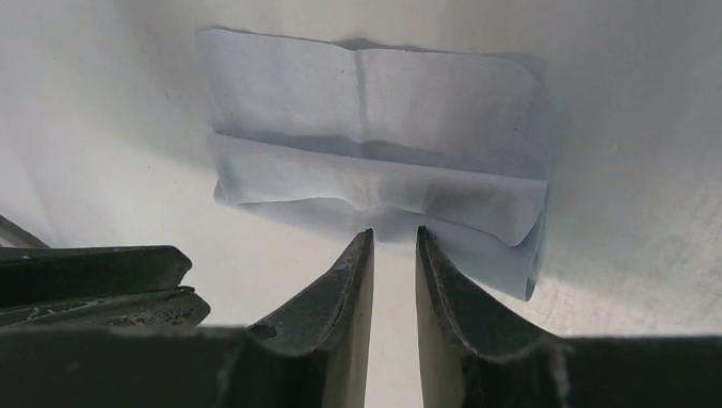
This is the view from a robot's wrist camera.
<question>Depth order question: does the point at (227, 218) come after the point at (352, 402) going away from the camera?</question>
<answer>yes</answer>
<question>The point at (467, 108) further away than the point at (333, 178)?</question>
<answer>no</answer>
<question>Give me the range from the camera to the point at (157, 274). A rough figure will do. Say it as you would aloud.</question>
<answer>one hundred seventy-four millimetres</answer>
